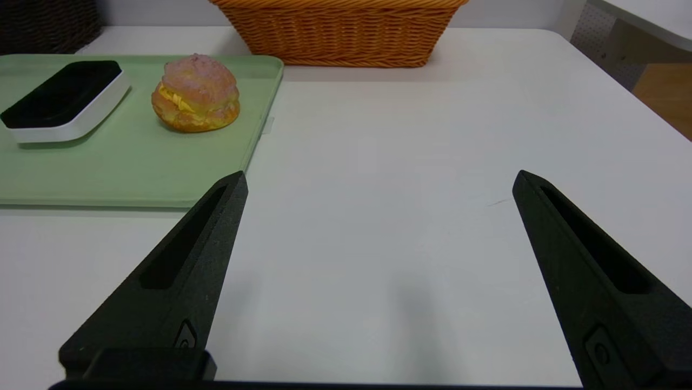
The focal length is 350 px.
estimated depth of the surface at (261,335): 19.1 cm
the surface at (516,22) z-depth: 56.5 cm
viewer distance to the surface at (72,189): 27.6 cm
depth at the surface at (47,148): 31.7 cm
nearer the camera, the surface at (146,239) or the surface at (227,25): The surface at (146,239)
